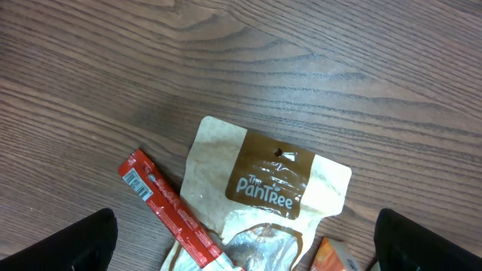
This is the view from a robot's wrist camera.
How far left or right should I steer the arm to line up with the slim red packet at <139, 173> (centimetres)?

left 9.7

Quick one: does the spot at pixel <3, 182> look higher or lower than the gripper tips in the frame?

higher

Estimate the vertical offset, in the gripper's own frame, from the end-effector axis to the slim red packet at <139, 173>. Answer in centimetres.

down 6.2

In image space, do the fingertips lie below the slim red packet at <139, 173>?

yes

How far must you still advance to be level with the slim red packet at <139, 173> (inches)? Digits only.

4.8

